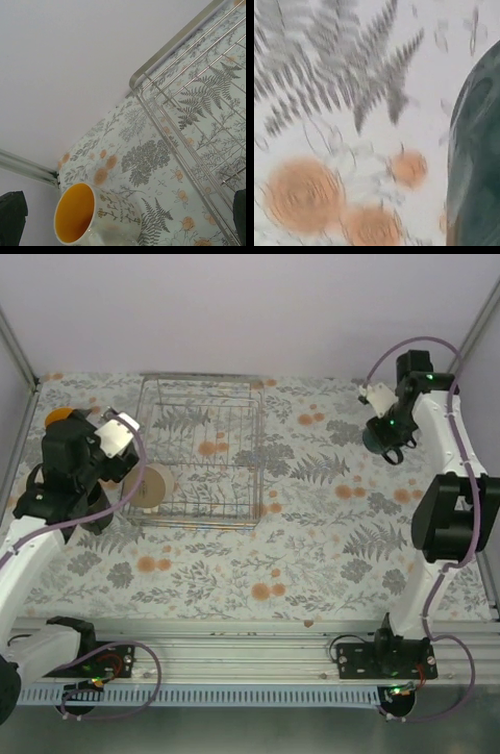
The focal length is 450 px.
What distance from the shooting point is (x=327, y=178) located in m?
0.245

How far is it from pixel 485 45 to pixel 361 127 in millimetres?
78

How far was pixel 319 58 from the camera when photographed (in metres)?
0.238

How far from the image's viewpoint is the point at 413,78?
235mm

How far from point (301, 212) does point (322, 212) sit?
0.011 metres

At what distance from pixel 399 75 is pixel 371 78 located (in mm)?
15

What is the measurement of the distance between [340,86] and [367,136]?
1.15 inches

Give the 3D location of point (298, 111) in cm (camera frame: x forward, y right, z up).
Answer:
(24.2, -3.9, 0.6)

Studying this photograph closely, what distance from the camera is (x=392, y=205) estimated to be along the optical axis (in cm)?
24.3

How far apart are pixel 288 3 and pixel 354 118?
0.065 metres

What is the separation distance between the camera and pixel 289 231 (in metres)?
0.249

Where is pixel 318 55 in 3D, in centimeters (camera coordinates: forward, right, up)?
(23.8, -2.8, 3.4)

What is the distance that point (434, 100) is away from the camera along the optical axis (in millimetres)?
235

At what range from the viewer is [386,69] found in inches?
9.27

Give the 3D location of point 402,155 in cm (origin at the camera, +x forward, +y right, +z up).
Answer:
(24.0, 1.4, -1.7)

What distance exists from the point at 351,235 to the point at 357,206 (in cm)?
1.6

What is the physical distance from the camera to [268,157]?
9.68 inches

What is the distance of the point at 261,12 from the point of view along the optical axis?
238mm
